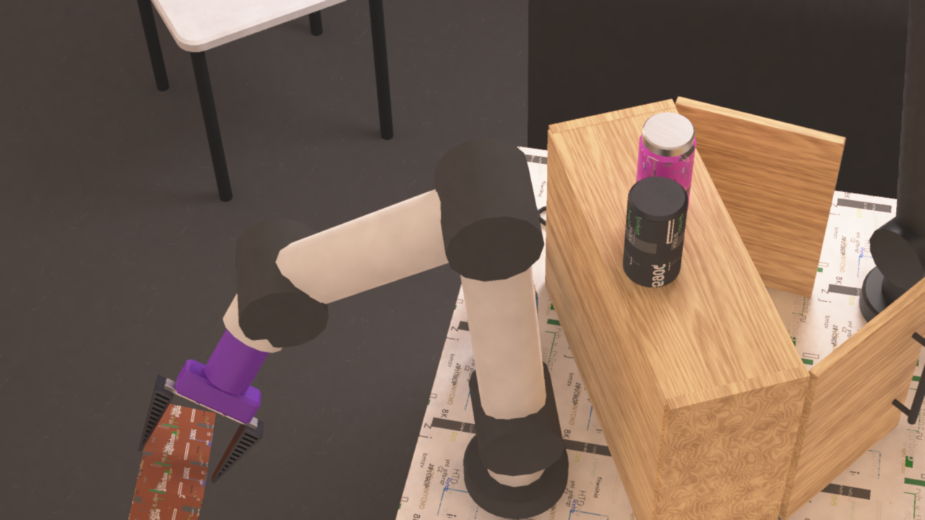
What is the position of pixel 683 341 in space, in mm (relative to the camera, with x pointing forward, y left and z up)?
(1856, -244, -90)

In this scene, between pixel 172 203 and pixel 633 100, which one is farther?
pixel 172 203

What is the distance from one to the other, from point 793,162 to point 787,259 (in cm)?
18.3

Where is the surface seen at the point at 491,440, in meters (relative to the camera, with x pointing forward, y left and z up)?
(1.942, -0.033, -0.208)

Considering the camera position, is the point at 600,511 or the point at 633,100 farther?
the point at 633,100

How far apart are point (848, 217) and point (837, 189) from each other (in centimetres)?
42.6

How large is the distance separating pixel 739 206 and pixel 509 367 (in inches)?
19.13

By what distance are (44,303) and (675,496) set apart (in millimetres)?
1834

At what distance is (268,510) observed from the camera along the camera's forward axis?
10.098 ft

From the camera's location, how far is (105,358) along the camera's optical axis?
331.0 cm

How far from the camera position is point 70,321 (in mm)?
3371

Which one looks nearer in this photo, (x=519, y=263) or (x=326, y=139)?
(x=519, y=263)

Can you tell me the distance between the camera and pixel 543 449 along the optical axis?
1969 mm

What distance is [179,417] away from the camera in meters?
2.043

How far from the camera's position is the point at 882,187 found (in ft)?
9.036

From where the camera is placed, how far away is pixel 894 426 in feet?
6.981

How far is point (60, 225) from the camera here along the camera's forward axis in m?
3.537
